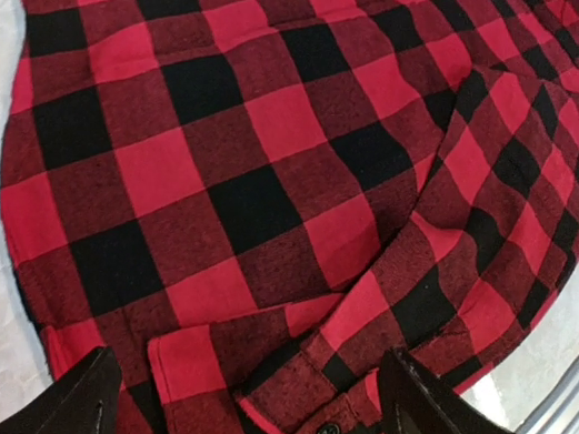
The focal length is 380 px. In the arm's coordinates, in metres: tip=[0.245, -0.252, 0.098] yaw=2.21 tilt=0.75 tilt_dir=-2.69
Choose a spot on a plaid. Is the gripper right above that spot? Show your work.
Plaid: pixel (302, 148)
Spot straight below the gripper: (217, 333)
Error right in the picture ~ 0.048 m
Error up in the picture ~ 0.103 m
Picture right, in the arm's axes = (cos(yaw), sin(yaw)) = (cos(2.21), sin(2.21)) = (-0.597, 0.803)
Picture up, in the arm's axes = (-sin(yaw), cos(yaw)) = (-0.803, -0.597)
Move = error right * picture right + error up * picture up = 0.048 * (-0.597, 0.803) + 0.103 * (-0.803, -0.597) = (-0.111, -0.023) m
Target = tip + move = (0.245, -0.252) + (-0.111, -0.023) = (0.134, -0.275) m
Length of the move = sqrt((-0.111)**2 + (-0.023)**2) = 0.113 m
Lined up (within 0.02 m)? 0.113 >= 0.02, so no
